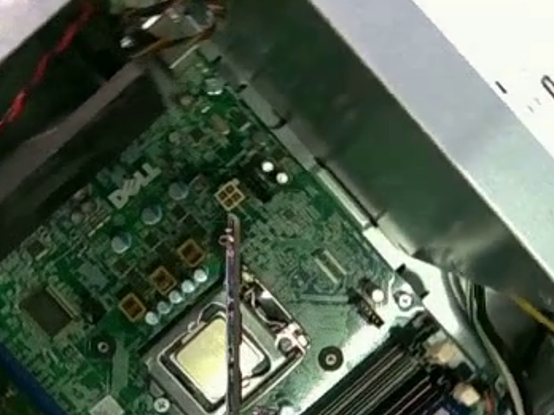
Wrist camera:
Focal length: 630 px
distance from camera to the power supply seen at x=456, y=86: 15.4 cm
distance from camera to point x=182, y=174: 28.8 cm
distance from camera to point x=438, y=207: 19.4 cm
distance from camera to point x=347, y=38: 15.1 cm
distance from camera to point x=257, y=169: 29.2 cm
distance from camera to point x=266, y=304: 29.3 cm
point x=118, y=317 depth estimate: 28.8 cm
